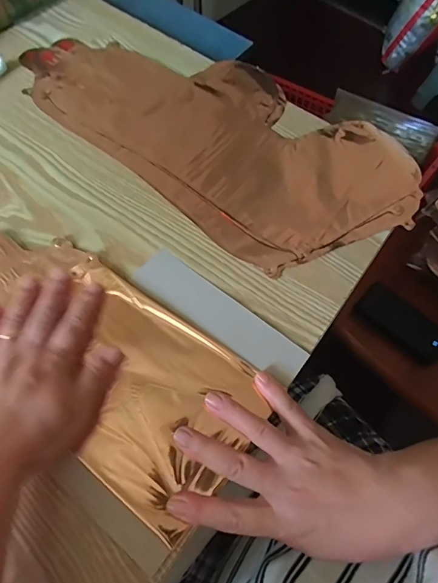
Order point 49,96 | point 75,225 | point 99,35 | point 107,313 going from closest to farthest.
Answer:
point 107,313
point 75,225
point 49,96
point 99,35

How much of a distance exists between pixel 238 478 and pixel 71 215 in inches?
10.92

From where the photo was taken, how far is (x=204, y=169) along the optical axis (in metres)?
0.418

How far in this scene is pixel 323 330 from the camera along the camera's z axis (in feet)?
1.145

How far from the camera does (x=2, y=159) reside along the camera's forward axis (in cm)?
41.5

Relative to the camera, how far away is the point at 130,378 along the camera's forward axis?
1.040ft

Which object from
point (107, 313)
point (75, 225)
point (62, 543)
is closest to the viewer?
point (62, 543)

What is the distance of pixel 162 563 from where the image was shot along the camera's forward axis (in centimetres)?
26.6

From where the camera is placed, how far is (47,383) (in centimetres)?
28.2

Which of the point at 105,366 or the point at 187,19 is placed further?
the point at 187,19

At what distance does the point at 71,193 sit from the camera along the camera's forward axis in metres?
0.400

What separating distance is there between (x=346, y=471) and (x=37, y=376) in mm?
222

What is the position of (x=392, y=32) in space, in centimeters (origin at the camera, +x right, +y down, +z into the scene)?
(76.3, -114.2, 177.8)

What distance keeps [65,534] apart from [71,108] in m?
0.415

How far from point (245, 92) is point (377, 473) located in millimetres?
421

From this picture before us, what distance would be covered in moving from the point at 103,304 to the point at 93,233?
79 millimetres

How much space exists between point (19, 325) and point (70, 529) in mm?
152

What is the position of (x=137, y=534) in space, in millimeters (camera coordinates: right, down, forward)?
(-55, 164, 271)

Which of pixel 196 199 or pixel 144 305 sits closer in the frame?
pixel 144 305

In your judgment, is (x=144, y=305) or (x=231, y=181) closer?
(x=144, y=305)

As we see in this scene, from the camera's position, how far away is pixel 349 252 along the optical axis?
1.261ft

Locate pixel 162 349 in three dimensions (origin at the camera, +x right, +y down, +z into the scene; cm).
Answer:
(-4.6, 4.8, 32.9)

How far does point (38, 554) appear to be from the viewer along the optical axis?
26.7 cm
